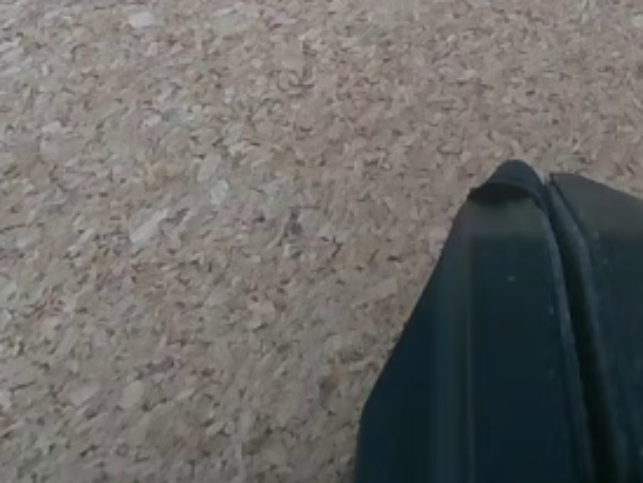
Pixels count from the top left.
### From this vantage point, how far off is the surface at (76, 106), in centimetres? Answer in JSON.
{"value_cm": 12.2}

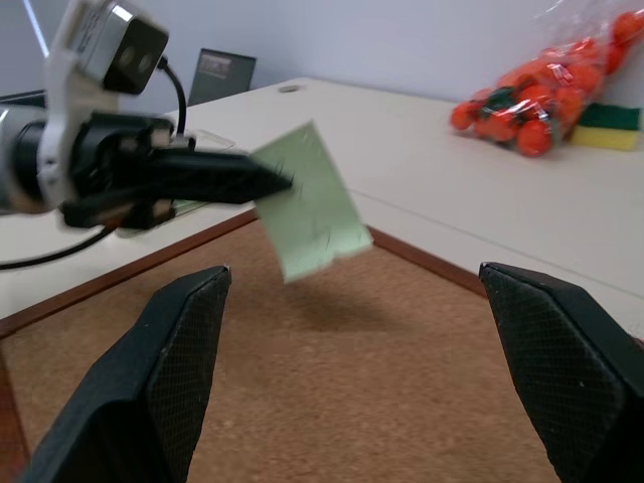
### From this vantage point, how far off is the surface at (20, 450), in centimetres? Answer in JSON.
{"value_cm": 19.3}

